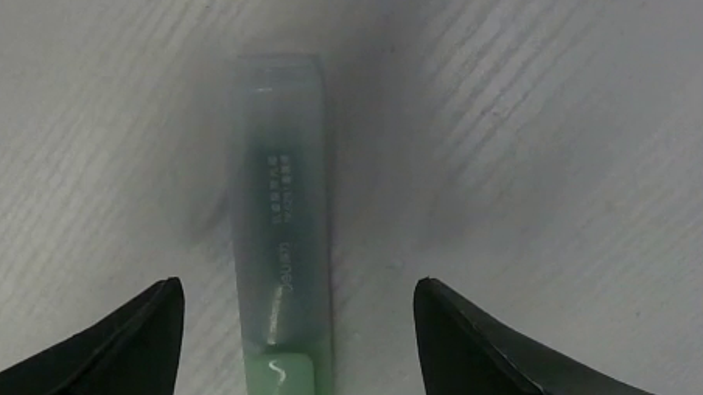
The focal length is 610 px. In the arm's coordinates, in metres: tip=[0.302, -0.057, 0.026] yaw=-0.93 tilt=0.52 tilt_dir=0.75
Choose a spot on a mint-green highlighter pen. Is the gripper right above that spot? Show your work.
Mint-green highlighter pen: at (279, 109)
Spot straight below the gripper: (298, 263)
Gap right in the image: about -0.006 m
Gap up in the image: about 0.038 m
Image right, in the arm's axes = (cos(yaw), sin(yaw)) = (cos(-0.93), sin(-0.93)) = (0.598, -0.802)
Image up, in the arm's axes = (-sin(yaw), cos(yaw)) = (0.802, 0.598)
Move = gap right * image right + gap up * image up = -0.006 * (0.598, -0.802) + 0.038 * (0.802, 0.598) = (0.027, 0.028) m
Goal = tip + move = (0.302, -0.057) + (0.027, 0.028) = (0.329, -0.029) m
Distance to move = sqrt(0.027^2 + 0.028^2) = 0.039 m
Lined up (within 0.02 m)? 0.039 >= 0.02, so no
